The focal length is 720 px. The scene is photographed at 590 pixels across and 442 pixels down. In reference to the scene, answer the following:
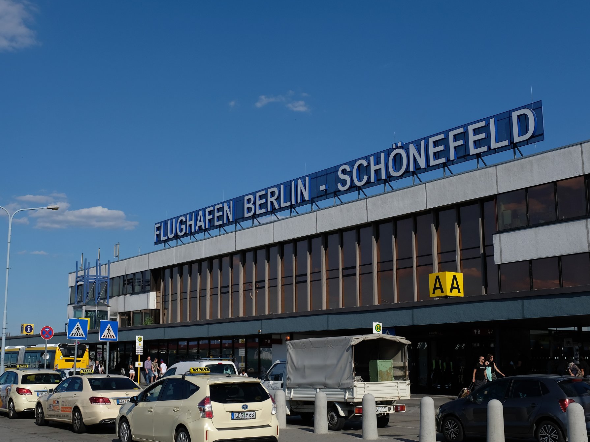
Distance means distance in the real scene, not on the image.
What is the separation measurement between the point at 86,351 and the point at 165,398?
3182 centimetres

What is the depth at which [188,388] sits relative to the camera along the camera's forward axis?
13463mm

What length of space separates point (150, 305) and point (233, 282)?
1013 centimetres

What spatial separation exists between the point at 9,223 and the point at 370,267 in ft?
60.0

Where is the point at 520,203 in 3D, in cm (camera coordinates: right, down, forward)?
(939, -75, 3071)

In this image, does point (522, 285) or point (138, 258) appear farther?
point (138, 258)

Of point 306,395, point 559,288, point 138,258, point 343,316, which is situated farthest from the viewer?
point 138,258

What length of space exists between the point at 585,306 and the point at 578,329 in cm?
1442

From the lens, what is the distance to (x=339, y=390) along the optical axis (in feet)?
61.9

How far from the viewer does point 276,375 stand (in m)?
24.5

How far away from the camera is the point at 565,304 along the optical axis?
2657 cm

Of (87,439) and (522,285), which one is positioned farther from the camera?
(522,285)

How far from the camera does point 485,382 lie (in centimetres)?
1612

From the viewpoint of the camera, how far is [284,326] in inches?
1531

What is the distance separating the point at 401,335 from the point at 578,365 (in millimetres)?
9157

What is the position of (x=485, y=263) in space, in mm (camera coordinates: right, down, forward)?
(8335, 1850, 32208)

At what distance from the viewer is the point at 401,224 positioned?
36.0 metres

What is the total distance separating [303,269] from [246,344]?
663cm

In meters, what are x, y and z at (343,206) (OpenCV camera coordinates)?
(2.54, -0.77, 38.55)

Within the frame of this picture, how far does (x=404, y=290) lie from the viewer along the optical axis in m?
35.3

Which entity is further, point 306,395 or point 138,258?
point 138,258

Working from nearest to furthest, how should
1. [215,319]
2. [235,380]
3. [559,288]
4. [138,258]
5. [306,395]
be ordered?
[235,380] < [306,395] < [559,288] < [215,319] < [138,258]

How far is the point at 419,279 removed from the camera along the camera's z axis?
34632 mm
